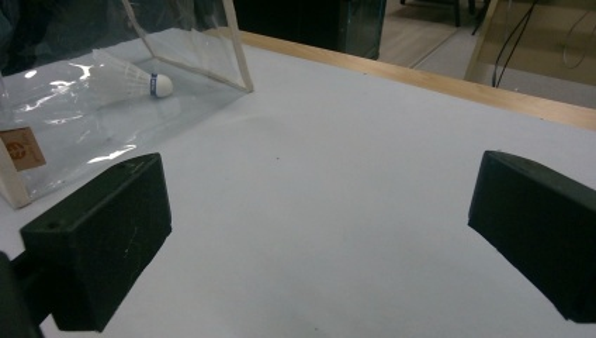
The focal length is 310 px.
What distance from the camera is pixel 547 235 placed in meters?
0.070

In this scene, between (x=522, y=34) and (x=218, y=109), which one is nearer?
(x=218, y=109)

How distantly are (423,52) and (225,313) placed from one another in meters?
2.535

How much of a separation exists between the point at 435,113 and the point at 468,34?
284.3cm

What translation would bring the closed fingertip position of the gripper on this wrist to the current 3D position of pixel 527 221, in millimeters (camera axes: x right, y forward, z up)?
(48, -38, -6)

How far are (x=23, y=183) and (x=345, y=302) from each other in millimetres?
248

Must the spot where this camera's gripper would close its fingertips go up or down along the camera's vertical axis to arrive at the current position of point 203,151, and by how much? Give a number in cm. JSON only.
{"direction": "up", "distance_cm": 2.3}

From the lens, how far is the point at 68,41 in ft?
1.406

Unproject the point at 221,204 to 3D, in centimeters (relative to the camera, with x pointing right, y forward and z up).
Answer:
(-5.8, 23.3, -2.7)

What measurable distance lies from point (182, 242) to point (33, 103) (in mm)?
311

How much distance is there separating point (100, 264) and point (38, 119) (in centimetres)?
38.0

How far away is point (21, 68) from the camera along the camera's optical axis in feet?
1.334

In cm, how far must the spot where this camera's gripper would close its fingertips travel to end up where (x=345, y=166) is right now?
15.3

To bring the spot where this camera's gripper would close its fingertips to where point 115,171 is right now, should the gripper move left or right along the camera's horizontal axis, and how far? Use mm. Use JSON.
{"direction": "left", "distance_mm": 54}

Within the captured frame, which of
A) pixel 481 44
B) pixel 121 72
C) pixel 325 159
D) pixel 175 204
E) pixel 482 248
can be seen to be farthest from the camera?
pixel 481 44

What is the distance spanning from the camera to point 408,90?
14.26 inches

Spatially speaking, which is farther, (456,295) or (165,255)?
(165,255)

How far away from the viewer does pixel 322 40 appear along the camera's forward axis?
4.882 feet

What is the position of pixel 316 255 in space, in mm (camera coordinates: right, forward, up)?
(13, 197, -56)

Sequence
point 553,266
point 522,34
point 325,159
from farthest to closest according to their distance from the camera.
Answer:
point 522,34 → point 325,159 → point 553,266

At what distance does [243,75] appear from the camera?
35.6 cm

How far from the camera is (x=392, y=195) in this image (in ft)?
0.774

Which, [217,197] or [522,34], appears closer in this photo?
[217,197]

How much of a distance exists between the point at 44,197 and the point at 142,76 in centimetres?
18.8

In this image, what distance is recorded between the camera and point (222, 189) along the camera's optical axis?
0.245 meters

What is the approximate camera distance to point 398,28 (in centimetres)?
275.5

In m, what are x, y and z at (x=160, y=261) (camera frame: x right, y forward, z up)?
(-0.088, 0.197, -0.060)
